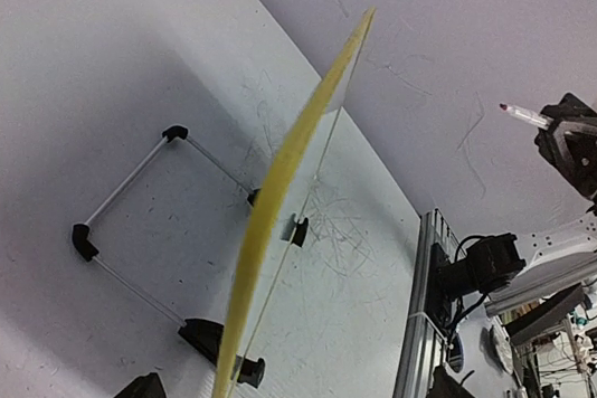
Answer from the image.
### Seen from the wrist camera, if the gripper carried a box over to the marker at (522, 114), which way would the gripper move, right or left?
right

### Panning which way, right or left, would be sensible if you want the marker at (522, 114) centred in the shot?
right

